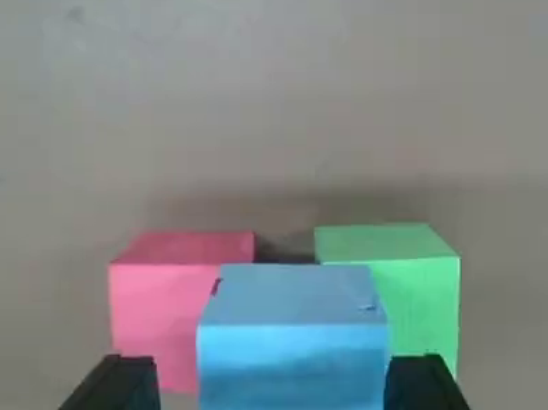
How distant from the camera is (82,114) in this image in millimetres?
274

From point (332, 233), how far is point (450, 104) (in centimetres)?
9.0

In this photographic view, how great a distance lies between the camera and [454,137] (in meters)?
0.274

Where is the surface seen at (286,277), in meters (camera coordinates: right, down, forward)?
(0.005, 0.028, 0.208)

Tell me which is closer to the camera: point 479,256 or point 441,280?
point 441,280

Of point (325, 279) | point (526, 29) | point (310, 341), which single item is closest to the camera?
point (310, 341)

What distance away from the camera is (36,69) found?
27.0 centimetres

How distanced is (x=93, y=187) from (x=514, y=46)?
22.7 cm

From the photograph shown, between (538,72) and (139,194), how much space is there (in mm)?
216

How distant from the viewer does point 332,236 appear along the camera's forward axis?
26.5 centimetres

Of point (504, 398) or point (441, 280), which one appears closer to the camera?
point (441, 280)

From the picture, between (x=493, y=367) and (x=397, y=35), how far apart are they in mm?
194

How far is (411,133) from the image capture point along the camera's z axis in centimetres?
27.4

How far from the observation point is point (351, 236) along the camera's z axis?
263 mm

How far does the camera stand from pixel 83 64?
0.269 metres

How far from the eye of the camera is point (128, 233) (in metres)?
0.286

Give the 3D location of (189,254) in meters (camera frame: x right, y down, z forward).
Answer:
(-0.038, 0.022, 0.248)

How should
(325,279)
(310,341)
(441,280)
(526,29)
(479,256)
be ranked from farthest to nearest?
(479,256), (526,29), (441,280), (325,279), (310,341)

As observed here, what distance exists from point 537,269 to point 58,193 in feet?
0.851

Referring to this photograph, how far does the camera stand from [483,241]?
28.5 cm

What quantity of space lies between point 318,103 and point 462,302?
13.6 centimetres

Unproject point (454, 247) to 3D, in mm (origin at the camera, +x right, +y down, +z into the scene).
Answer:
(98, 23, 286)
